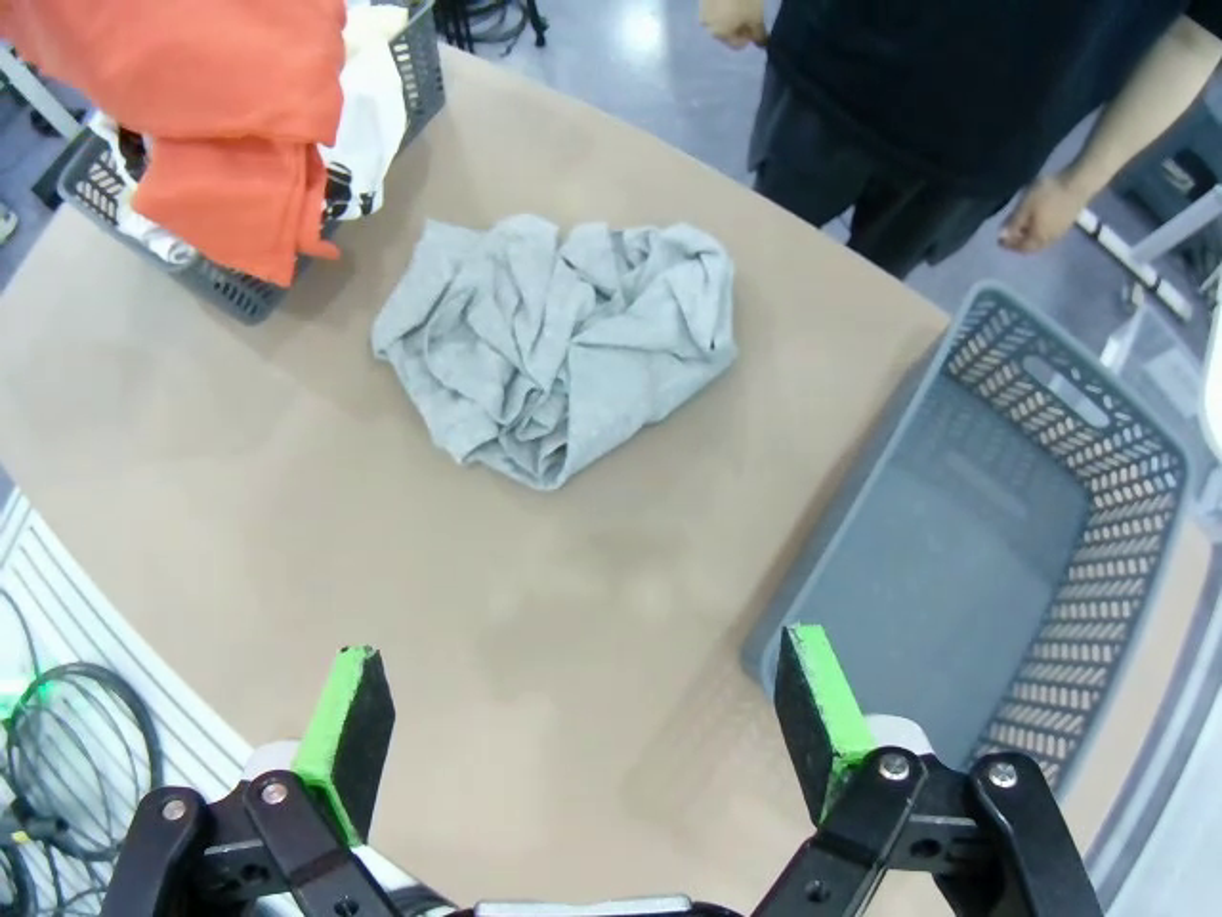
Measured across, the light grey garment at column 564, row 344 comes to 10.6 in.
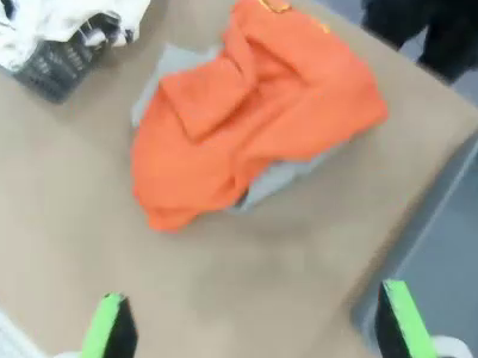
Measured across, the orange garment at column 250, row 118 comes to 6.5 in.
